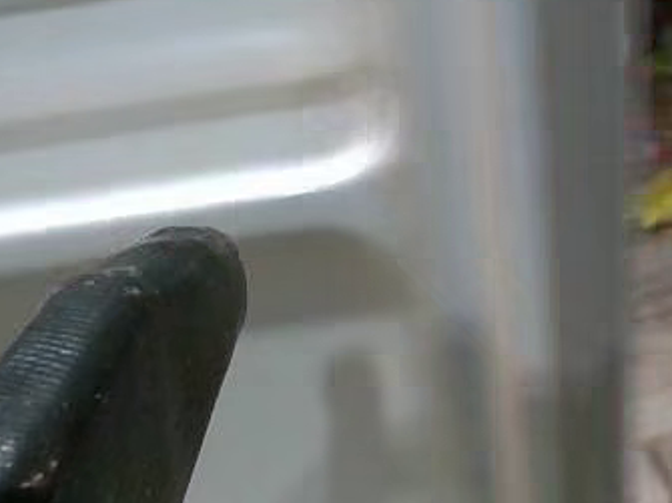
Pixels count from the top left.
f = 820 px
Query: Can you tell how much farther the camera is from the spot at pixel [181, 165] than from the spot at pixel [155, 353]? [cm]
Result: around 9.7 cm
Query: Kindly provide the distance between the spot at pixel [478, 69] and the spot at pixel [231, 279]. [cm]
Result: around 6.8 cm
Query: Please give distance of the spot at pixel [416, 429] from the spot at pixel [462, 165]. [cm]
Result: around 8.4 cm
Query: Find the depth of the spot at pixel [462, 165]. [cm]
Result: around 15.7 cm
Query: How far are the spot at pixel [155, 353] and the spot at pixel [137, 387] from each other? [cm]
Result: around 0.5 cm
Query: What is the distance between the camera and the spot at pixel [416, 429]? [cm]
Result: around 21.3 cm
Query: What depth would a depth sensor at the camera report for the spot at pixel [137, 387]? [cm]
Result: around 7.4 cm
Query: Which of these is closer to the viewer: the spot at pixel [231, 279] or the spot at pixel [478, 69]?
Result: the spot at pixel [231, 279]
